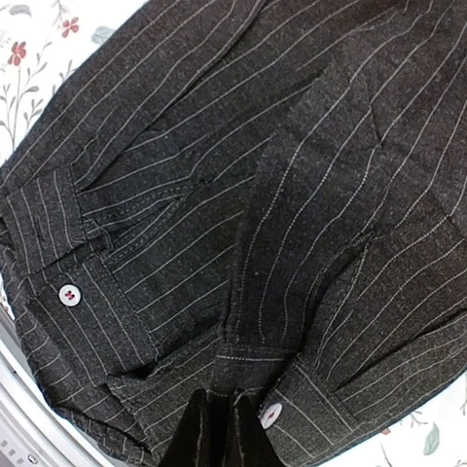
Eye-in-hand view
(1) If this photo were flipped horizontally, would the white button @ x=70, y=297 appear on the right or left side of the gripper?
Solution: right
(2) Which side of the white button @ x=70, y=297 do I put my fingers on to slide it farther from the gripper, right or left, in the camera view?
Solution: right
